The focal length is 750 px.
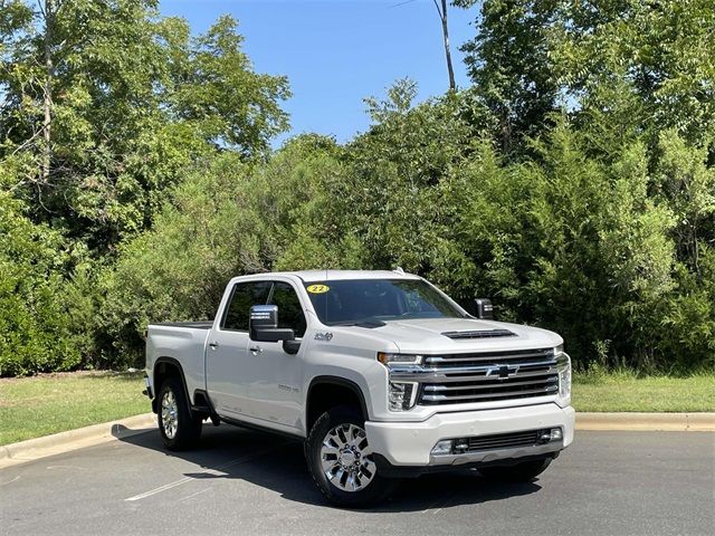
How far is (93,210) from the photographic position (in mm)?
21125

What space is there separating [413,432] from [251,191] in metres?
11.1

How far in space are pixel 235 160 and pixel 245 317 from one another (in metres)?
11.5

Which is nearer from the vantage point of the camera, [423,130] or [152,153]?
[423,130]

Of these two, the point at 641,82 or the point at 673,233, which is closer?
the point at 673,233

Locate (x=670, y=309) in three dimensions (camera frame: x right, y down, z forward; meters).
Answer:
(5.26, 0.70, 12.59)

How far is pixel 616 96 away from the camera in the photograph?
1428 centimetres

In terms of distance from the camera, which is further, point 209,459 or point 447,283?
point 447,283

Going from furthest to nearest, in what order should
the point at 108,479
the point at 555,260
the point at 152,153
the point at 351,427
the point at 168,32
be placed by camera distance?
the point at 168,32 > the point at 152,153 > the point at 555,260 > the point at 108,479 > the point at 351,427

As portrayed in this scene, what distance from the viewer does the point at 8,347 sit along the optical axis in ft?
58.1

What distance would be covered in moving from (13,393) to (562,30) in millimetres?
15052

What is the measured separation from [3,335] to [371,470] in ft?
47.8

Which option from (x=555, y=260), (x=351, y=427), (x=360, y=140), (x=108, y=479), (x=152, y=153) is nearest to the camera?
(x=351, y=427)

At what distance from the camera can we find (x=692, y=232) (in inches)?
526

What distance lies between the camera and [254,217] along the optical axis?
50.5 feet

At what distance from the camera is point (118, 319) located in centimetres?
1809

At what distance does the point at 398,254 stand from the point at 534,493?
26.5 ft

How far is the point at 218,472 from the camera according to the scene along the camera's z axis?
7750 millimetres

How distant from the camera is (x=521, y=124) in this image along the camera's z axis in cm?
2309

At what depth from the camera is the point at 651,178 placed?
42.9 feet

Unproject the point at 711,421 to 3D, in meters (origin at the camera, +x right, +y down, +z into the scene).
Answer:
(4.32, 1.88, 9.17)

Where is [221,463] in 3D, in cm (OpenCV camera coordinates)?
(-148, 214, 819)

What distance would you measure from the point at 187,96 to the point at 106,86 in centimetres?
1353
